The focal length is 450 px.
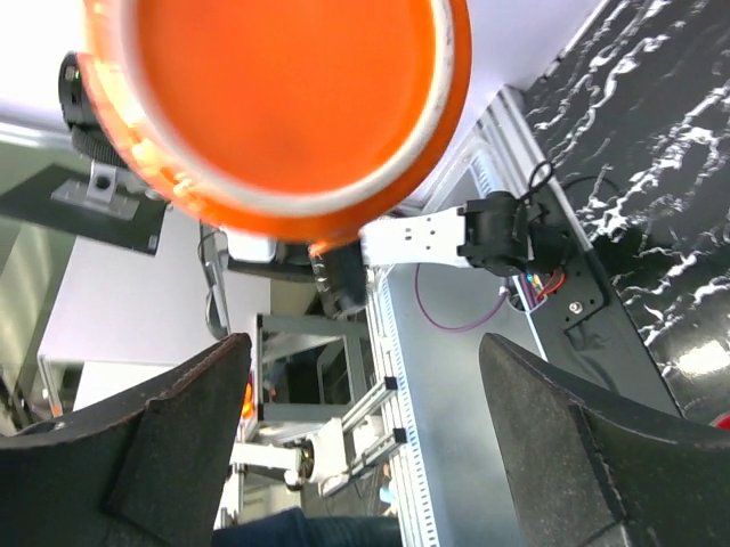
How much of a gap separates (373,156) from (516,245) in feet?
1.37

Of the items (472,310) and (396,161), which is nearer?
(396,161)

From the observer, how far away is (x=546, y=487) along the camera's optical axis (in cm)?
9.1

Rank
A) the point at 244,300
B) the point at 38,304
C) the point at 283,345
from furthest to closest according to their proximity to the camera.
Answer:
the point at 38,304 → the point at 283,345 → the point at 244,300

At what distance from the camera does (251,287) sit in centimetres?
258.1

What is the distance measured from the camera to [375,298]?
1060 millimetres

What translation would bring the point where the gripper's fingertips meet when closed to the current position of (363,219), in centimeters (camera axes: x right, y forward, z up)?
(0.0, -4.2, 3.3)

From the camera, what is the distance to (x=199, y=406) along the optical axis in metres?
0.10

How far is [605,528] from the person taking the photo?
0.07m

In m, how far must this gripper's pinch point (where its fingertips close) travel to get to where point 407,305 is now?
0.77

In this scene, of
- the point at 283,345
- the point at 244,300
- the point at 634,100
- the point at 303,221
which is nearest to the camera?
the point at 303,221

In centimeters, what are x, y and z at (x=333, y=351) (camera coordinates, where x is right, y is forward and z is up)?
(-23.3, 290.7, -47.6)

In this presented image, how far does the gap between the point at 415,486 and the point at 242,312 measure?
1.85 meters

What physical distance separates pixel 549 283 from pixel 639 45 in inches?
11.57

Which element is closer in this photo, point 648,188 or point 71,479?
point 71,479

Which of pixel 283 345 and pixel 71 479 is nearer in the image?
pixel 71 479

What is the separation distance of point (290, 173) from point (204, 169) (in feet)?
0.06

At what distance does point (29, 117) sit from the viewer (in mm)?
656

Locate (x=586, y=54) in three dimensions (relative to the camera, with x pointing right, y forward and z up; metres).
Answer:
(0.283, 0.576, 0.293)

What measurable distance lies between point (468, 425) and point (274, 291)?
2.19m

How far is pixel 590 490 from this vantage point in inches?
2.89

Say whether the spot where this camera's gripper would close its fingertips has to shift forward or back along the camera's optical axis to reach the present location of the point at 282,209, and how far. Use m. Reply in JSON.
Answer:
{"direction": "back", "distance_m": 0.051}

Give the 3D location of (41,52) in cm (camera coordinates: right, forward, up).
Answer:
(-43.3, 58.3, 29.8)

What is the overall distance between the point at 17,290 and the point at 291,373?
87.73 inches

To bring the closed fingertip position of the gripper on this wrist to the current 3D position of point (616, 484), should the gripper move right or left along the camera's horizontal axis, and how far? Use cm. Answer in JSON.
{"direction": "right", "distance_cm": 3.9}

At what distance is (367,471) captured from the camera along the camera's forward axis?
3.207 feet

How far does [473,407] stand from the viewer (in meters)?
0.69
